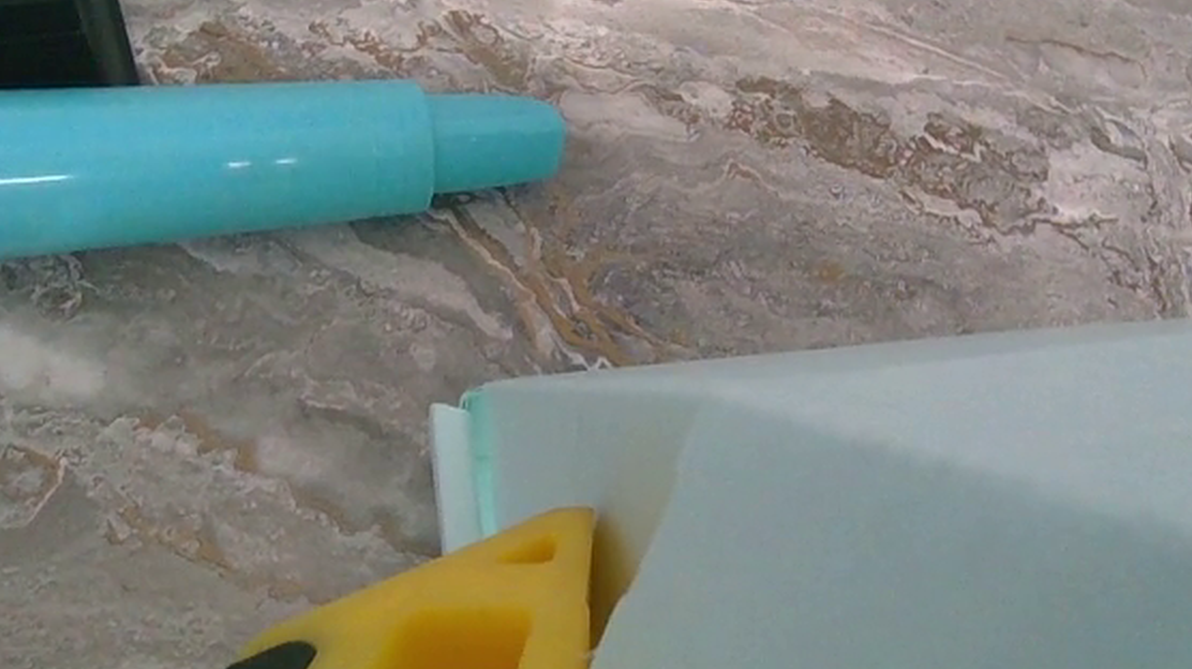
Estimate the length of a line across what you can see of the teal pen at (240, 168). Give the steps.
Actual size: about 3.1 cm
Endpoints: (238, 86), (243, 229)
Size in the image = sqrt((243 - 238)^2 + (229 - 86)^2) = 143 px
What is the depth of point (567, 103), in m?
0.243
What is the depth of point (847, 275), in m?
0.244
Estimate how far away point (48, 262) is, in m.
0.181
